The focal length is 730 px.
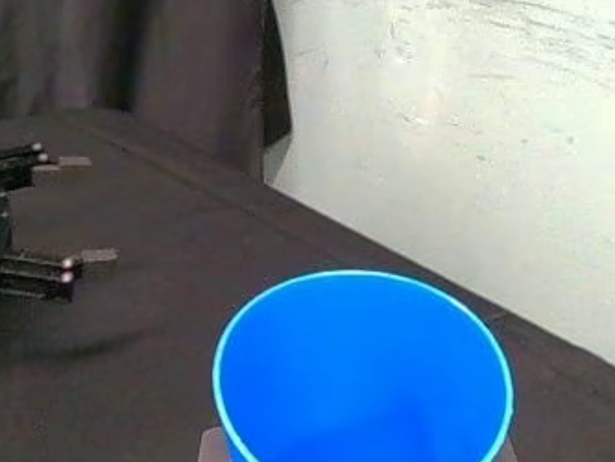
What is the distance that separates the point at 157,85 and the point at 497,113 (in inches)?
17.08

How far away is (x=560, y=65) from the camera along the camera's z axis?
0.754m

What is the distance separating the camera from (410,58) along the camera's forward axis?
898 millimetres

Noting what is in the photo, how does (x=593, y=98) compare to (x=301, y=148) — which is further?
(x=301, y=148)

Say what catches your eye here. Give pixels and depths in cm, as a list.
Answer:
- blue cup (364,437): 19.4 cm

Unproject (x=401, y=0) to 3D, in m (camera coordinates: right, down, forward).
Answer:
(0.110, -0.267, 0.886)

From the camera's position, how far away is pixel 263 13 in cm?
96.8

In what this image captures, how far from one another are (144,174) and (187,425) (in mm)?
367

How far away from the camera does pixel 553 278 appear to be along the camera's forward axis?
822mm

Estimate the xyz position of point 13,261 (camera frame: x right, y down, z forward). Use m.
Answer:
(-0.153, 0.016, 0.377)

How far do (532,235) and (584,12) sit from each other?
23.9cm

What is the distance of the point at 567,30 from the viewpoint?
2.423 feet

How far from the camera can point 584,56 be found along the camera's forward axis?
73.3 cm

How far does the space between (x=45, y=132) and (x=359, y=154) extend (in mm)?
408

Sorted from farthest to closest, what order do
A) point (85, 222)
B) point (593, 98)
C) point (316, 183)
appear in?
point (316, 183), point (593, 98), point (85, 222)

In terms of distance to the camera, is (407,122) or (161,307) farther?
(407,122)

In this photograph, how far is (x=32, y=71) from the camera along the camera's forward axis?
2.774 ft

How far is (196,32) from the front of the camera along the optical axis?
3.096 ft
